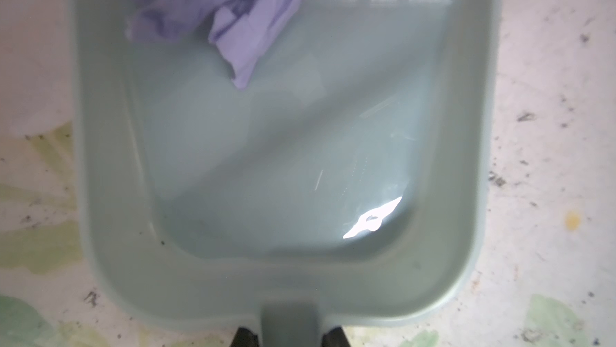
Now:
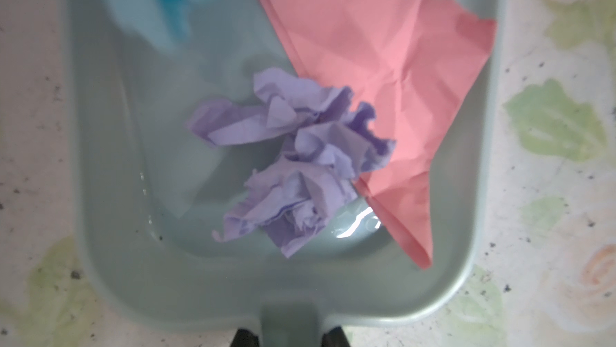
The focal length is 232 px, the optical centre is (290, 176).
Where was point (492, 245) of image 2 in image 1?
[593, 295]
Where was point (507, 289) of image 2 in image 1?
[599, 345]
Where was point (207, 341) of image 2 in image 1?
hidden
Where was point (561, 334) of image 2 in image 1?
out of view
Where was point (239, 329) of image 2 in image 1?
on the gripper
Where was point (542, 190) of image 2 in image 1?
out of view
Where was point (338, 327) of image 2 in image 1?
on the gripper
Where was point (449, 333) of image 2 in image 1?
out of view
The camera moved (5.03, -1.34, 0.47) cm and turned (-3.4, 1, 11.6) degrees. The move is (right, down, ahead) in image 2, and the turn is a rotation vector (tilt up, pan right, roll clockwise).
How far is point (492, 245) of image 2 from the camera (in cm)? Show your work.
Match in image 1: (593, 295)
Lens distortion: small, but non-square pixels can throw off triangulation
Estimated depth ≈ 10.5 cm
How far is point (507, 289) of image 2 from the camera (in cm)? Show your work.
Match in image 1: (599, 345)
Lens distortion: small, but non-square pixels can throw off triangulation
Estimated depth ≈ 10.9 cm
